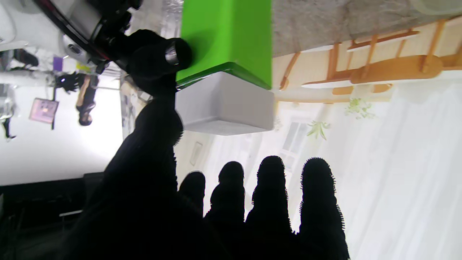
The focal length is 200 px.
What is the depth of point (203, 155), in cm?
104.5
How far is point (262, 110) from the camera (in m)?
0.144
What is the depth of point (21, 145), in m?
2.637
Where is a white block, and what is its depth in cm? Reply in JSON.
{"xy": [225, 105], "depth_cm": 11.9}
